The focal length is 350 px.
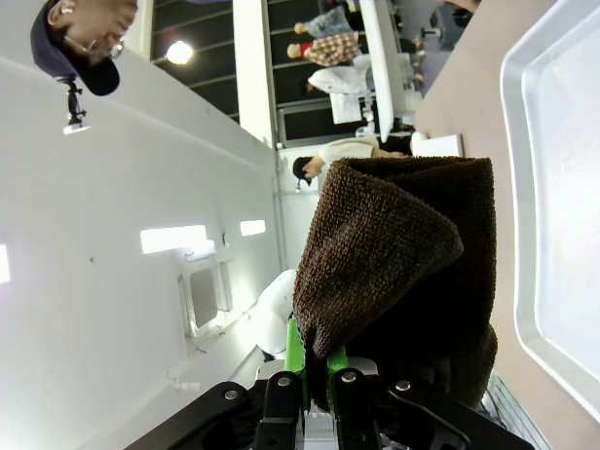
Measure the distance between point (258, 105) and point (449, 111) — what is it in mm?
5614

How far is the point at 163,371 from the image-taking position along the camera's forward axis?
2.472 m

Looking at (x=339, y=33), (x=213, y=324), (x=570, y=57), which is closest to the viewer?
(x=570, y=57)

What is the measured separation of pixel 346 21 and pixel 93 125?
4.260 m

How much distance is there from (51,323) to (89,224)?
68.9 centimetres

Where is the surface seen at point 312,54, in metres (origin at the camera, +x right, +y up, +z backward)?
(0.166, 2.384, -4.575)

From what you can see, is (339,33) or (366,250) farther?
(339,33)

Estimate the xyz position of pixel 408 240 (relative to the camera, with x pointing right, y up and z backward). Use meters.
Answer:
(0.035, -0.005, -0.110)

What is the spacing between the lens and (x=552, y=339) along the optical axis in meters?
0.324

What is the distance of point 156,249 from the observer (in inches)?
105.04

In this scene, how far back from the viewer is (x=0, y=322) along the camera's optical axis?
4.034ft

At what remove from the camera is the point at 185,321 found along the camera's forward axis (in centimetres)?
292.0

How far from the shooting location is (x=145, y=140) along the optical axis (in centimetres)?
267.0

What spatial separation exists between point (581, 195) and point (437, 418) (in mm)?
314

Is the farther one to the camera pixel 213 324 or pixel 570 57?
pixel 213 324

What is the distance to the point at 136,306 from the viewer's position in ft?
7.672

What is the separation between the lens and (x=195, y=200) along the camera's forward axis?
3382 millimetres

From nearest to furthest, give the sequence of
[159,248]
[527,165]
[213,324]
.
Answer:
1. [527,165]
2. [159,248]
3. [213,324]

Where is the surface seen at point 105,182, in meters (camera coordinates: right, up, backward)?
(-1.322, 0.294, -2.166)

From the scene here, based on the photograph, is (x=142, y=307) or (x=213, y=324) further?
(x=213, y=324)

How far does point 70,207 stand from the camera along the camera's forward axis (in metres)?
1.835

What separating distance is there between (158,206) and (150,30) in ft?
15.091

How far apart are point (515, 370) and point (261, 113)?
19.621 ft
